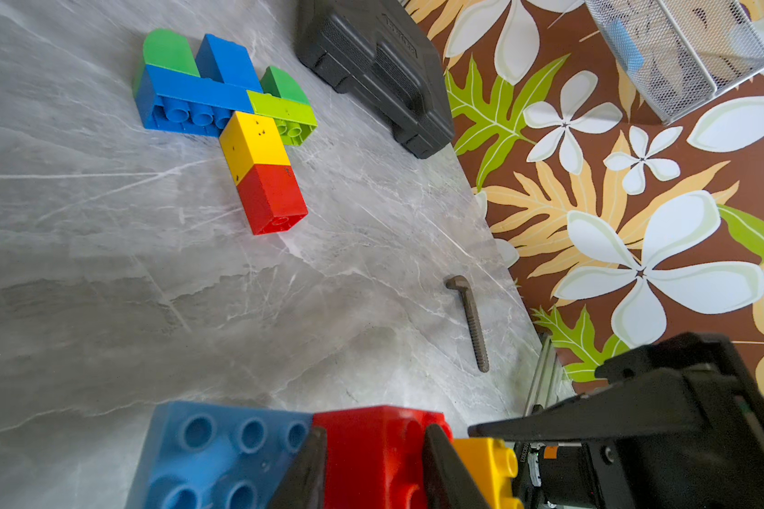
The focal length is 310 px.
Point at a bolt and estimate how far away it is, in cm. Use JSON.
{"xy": [470, 323], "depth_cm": 42.1}
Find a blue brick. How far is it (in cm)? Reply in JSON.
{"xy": [212, 464], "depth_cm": 8.4}
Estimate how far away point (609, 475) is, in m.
0.149
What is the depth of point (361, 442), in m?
0.092
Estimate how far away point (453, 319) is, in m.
0.401
